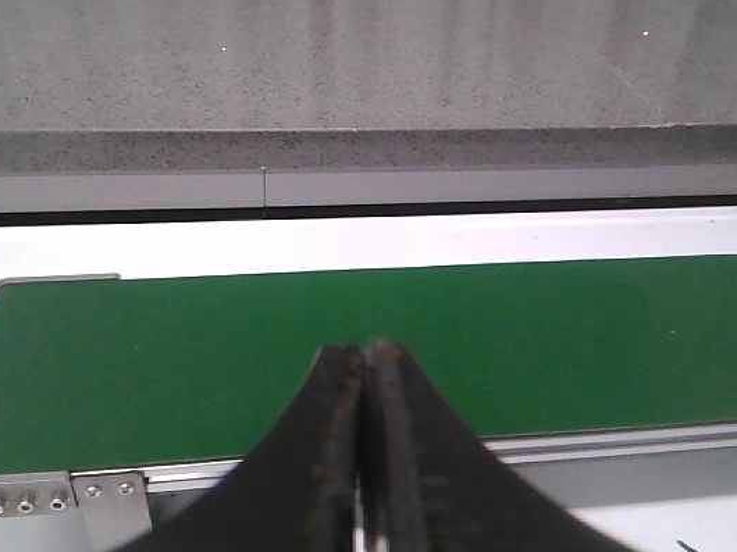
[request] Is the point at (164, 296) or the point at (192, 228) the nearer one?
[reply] the point at (164, 296)
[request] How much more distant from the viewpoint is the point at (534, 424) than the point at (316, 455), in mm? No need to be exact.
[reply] 300 mm
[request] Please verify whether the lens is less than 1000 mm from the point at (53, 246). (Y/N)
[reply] Y
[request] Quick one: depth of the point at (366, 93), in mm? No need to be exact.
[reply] 649 mm
